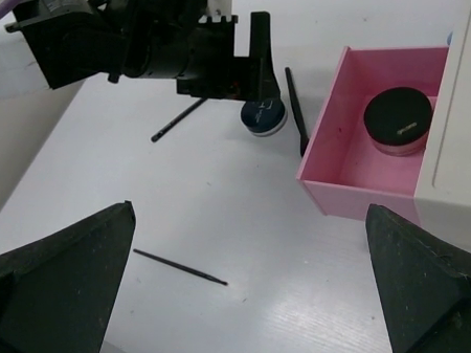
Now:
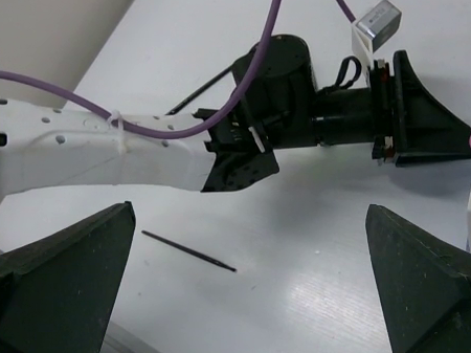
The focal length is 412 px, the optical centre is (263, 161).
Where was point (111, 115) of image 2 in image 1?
moved
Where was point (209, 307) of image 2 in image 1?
[202, 321]
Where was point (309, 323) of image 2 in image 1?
[300, 331]
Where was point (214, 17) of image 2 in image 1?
hidden
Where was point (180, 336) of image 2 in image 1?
[173, 352]
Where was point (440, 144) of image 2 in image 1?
moved
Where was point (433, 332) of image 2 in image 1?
on the gripper
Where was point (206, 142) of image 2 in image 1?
moved
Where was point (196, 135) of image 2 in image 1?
moved
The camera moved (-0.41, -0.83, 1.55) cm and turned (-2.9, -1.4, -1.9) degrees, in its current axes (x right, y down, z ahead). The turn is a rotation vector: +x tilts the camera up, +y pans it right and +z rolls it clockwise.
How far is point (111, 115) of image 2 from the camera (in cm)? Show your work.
Same point in image 1: it moved, so can't triangulate
Depth by eye: about 35.0 cm
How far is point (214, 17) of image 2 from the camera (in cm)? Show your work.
Same point in image 1: hidden, so can't triangulate
Depth by eye: about 74.6 cm
